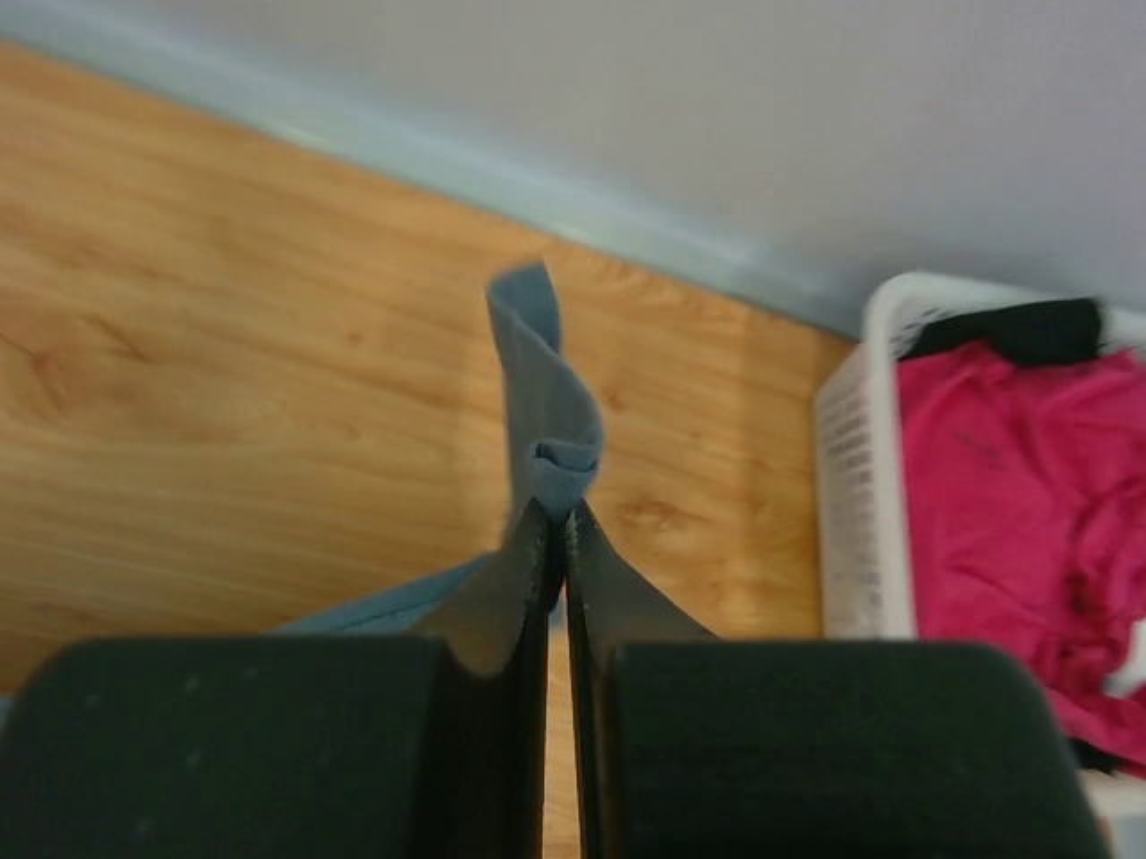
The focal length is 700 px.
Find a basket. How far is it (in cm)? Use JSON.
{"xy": [869, 457], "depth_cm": 35.9}
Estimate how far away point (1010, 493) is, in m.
0.368
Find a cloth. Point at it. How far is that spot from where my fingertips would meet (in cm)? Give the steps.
Where the fingertips would meet: pixel (560, 521), depth ≈ 14.9 cm
Cloth: pixel (1044, 331), depth ≈ 36.8 cm
Ahead = object depth - fingertip depth = 36.8 - 14.9 = 21.9 cm
Right of the fingertips ≈ 25.8 cm
Down from the fingertips ≈ -7.1 cm
Distance = √(ahead² + right² + down²) = √(21.9² + 25.8² + (-7.1)²) = 34.6 cm
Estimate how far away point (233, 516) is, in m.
0.334
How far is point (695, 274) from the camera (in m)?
0.449
